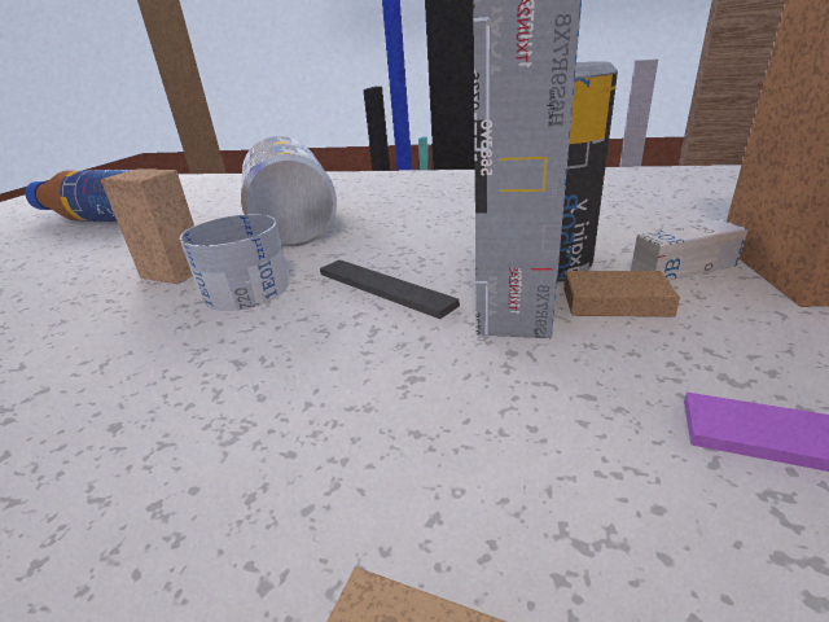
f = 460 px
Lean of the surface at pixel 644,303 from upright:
1 deg
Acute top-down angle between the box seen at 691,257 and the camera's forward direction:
76 deg
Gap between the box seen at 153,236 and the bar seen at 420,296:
9.7 centimetres
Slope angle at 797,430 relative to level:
0 deg
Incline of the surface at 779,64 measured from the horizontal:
90 deg
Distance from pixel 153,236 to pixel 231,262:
8.6 centimetres
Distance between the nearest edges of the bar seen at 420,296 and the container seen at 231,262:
2.3 centimetres
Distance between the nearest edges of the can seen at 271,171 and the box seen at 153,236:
3.7 centimetres
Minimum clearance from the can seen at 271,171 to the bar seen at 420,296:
5.4 centimetres
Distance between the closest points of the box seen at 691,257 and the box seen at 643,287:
0.7 centimetres
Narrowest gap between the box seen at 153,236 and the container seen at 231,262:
2.9 centimetres
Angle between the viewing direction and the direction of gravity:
60 deg
